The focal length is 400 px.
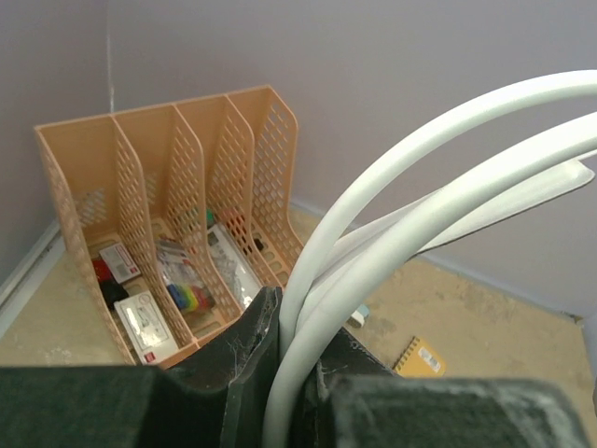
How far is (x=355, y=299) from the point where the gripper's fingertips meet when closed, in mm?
68

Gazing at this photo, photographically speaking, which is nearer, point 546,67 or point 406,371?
point 546,67

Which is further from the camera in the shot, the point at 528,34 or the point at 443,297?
the point at 443,297

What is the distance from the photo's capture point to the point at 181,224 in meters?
0.682

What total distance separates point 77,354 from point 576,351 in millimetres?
1025

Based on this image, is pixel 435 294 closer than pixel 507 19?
No

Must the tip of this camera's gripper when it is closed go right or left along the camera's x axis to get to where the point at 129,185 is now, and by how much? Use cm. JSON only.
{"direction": "left", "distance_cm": 22.4}

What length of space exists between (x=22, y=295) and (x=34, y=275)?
0.035 m

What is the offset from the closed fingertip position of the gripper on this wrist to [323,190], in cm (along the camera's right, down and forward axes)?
(5.4, -9.6, 69.2)

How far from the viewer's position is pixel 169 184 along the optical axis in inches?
26.03

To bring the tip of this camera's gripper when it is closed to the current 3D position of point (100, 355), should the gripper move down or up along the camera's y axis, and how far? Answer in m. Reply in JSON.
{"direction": "down", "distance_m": 0.166}

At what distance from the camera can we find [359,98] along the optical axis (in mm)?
661

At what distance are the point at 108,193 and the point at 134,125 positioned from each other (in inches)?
5.30

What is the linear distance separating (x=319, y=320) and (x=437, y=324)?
81.1cm

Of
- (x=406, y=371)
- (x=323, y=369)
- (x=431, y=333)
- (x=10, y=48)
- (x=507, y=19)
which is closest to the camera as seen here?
(x=323, y=369)

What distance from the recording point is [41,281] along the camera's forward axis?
0.632 metres

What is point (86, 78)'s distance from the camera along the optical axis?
2.182 feet

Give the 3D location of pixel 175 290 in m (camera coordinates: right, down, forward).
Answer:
(-0.181, 0.099, 0.601)

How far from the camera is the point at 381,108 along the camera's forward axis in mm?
665

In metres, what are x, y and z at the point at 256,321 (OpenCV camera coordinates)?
(-0.011, 0.026, 0.108)

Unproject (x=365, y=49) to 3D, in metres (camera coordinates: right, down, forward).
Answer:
(0.101, -0.262, 0.599)

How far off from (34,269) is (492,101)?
73.3 cm

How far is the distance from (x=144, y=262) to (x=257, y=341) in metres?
0.584

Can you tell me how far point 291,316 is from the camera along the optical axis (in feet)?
0.340

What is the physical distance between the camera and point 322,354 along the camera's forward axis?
87 mm

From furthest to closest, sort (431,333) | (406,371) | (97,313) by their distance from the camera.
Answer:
1. (431,333)
2. (406,371)
3. (97,313)

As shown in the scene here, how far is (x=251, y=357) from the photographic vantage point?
83 mm
